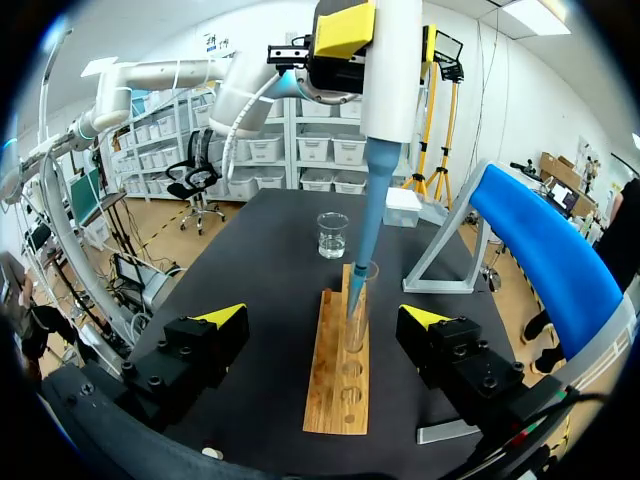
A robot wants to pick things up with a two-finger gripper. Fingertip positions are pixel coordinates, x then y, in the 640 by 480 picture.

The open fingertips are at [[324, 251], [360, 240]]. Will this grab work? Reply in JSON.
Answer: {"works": false, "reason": "misses"}

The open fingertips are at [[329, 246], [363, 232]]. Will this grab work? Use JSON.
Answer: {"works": false, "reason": "slips"}

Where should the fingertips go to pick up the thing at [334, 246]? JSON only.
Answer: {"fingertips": [[312, 231], [351, 233]]}

